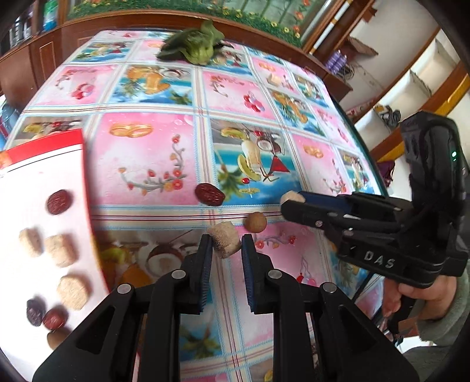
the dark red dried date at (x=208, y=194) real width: 20 mm
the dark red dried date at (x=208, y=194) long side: 30 mm
